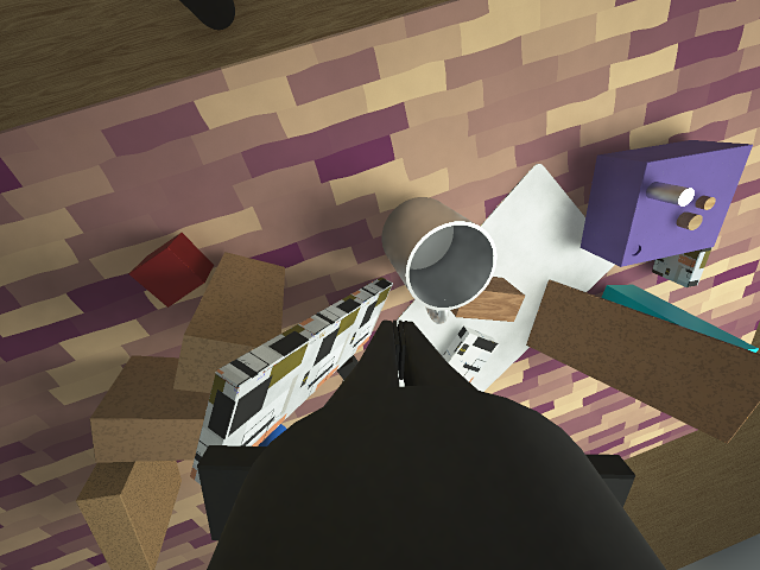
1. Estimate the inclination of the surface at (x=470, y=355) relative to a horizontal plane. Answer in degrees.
0
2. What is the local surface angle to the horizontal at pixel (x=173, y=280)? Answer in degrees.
0
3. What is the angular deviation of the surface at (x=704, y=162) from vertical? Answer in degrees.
90
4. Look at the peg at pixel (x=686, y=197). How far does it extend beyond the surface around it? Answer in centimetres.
3.4
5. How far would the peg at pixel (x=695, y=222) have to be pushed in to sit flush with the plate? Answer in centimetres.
1.3
